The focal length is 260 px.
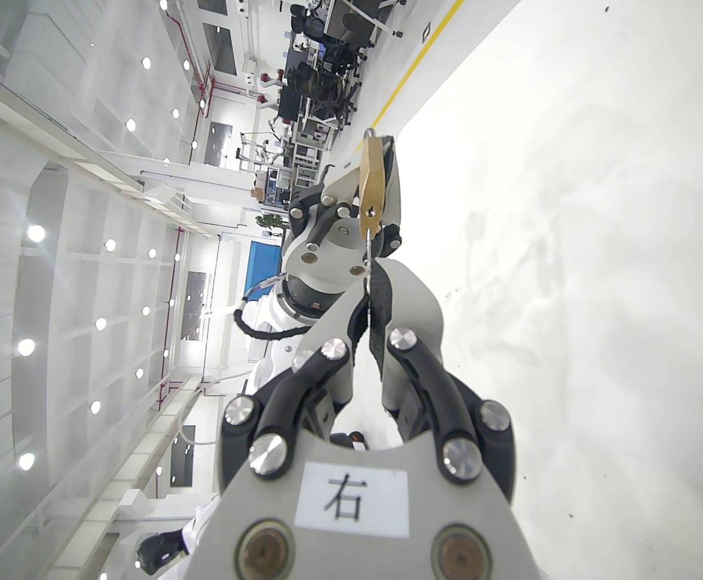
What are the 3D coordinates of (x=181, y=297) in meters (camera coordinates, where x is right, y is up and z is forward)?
(-3.762, -0.453, 5.591)

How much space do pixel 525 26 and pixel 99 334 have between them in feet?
17.284

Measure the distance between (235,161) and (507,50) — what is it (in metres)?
6.750

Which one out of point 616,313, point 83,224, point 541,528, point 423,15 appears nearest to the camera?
point 616,313

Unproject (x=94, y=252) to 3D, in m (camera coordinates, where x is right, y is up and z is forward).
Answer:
(-3.667, 0.349, 3.458)

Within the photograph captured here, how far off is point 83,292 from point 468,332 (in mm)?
4811

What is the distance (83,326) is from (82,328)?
0.182ft

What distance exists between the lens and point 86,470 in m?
3.181

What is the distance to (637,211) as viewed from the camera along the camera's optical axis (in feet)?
0.563

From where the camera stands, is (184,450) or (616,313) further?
(184,450)

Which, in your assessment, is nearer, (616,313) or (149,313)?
(616,313)

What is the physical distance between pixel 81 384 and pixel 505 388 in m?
5.035

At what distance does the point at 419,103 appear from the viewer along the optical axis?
6.681ft

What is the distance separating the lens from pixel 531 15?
0.259 m

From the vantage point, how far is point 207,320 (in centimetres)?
575.4

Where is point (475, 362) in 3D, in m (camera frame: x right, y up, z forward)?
(0.146, -0.102, 0.311)

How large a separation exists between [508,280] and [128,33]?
18.475 feet

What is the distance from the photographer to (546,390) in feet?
0.743

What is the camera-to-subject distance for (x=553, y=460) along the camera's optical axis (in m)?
0.213

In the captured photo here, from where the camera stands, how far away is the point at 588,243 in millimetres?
203

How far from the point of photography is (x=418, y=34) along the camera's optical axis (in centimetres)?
216.0

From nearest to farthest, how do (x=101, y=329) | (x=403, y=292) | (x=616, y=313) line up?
(x=403, y=292)
(x=616, y=313)
(x=101, y=329)
